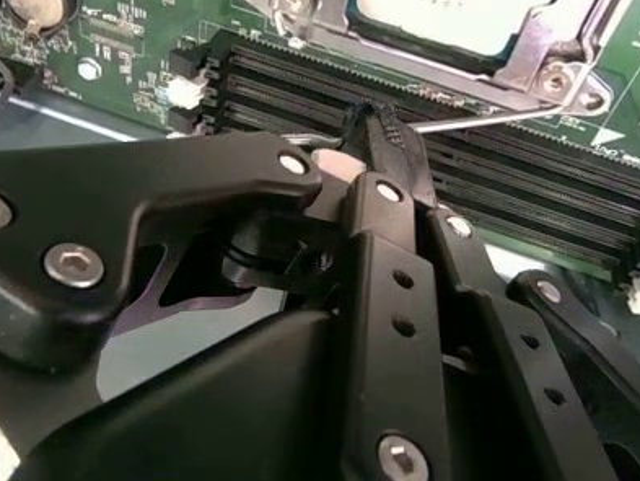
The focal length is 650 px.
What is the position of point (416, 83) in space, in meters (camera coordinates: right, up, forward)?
(0.027, 0.044, 0.179)

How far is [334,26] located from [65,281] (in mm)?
114

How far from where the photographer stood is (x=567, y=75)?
0.523 ft

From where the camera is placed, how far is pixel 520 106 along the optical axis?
174 mm

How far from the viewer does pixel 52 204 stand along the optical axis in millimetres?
82

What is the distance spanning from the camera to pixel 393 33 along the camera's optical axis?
6.49 inches

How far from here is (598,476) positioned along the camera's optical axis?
7.7 cm

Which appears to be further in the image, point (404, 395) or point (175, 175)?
point (175, 175)

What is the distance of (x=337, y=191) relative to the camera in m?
0.126

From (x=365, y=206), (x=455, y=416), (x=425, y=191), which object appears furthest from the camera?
(x=425, y=191)

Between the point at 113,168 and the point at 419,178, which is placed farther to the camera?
the point at 419,178

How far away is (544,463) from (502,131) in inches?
4.80

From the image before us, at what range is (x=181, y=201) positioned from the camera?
0.313 feet

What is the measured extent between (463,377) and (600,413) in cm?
2.8

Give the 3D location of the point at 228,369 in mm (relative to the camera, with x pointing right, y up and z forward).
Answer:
(-11, -15, 78)

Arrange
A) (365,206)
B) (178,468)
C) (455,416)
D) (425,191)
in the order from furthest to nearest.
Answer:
1. (425,191)
2. (365,206)
3. (455,416)
4. (178,468)

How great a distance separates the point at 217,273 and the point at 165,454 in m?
0.053

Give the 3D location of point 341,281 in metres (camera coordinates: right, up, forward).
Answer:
(0.003, -0.006, 0.100)

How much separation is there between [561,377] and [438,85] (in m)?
0.105

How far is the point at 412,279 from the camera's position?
9.9 cm

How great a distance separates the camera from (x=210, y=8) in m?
0.180

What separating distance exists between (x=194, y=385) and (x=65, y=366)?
0.015 m
